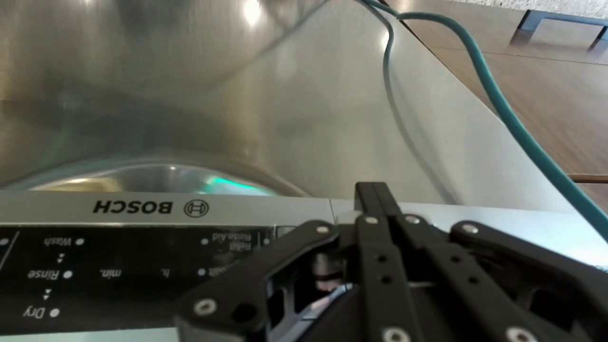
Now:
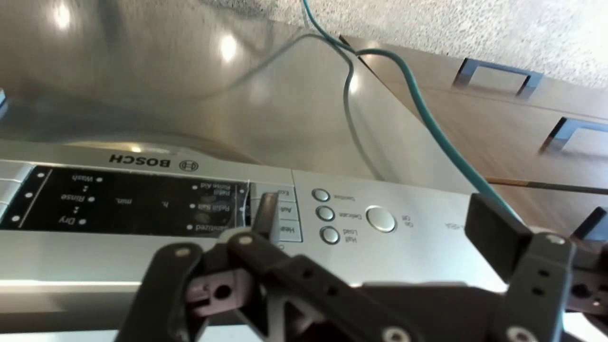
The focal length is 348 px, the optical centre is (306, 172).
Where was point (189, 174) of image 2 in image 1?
[197, 222]
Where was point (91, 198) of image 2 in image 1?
[67, 273]
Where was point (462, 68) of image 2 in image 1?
[523, 22]
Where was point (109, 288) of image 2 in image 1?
out of view
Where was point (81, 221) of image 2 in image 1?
[53, 312]
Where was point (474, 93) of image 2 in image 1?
[538, 54]
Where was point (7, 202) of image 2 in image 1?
out of view
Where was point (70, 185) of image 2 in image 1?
[41, 254]
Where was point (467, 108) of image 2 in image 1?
[533, 75]
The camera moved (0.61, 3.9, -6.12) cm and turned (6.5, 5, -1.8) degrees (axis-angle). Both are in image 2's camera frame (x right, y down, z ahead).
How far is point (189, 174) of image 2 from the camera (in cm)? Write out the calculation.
In image 1: (197, 222)
Lens distortion: small
Corrected for the turn = (197, 222) rotated by (-6.5, -5, 1.8) degrees = (157, 261)
Disparity in y = 261 - 174 = 87 px
Pixels from centre = 261 - 172 = 89 px
Depth = (focal length * move down - pixels from centre * move ahead) / disparity = (348 * 3.9 - 89 * (-6.12)) / 87 = (1357.2 - (-544.68)) / 87 = 1901.88 / 87 = 21.9 cm
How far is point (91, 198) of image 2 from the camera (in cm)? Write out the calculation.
In image 1: (67, 273)
Lens distortion: small
Corrected for the turn = (67, 273) rotated by (-6.5, -5, 1.8) degrees = (4, 317)
Disparity in y = 317 - 198 = 119 px
Pixels from centre = 317 - 172 = 145 px
Depth = (focal length * move down - pixels from centre * move ahead) / disparity = (348 * 3.9 - 145 * (-6.12)) / 119 = (1357.2 - (-887.4)) / 119 = 2244.6 / 119 = 18.9 cm
